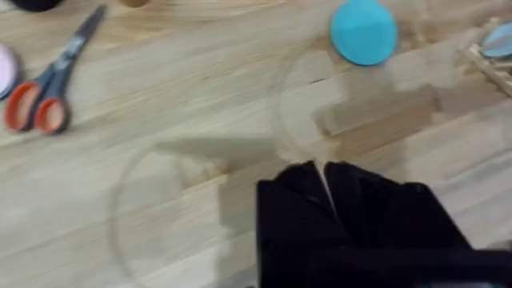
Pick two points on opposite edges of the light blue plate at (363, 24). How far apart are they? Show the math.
Physical size ≈ 11.6 cm
Opposite edges: (330, 32), (397, 32)
Apparent size = 397 − 330 = 67 px
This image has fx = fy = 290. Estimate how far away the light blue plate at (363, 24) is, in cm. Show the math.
Distance = focal length × physical size / apparent size = 290 × 11.6 / 67 = 50.2 cm
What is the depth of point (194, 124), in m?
0.433
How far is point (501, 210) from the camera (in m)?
0.501
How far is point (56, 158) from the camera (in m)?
0.400
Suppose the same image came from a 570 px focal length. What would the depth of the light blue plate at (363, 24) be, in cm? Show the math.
Distance = focal length × physical size / apparent size = 570 × 11.6 / 67 = 98.7 cm
